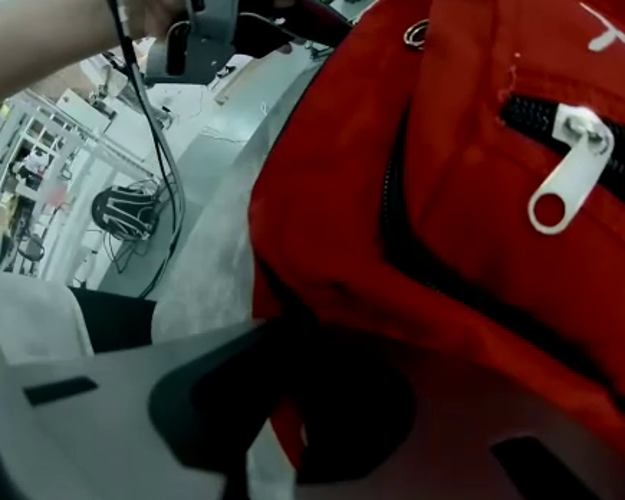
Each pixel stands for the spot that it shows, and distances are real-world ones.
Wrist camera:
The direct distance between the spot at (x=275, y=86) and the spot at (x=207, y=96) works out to 125 cm.
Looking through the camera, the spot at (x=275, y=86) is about 135 cm away.
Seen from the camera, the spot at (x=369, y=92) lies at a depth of 10 cm.
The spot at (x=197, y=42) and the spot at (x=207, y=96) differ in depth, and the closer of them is the spot at (x=197, y=42).
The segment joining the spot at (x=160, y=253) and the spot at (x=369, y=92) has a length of 149 cm.
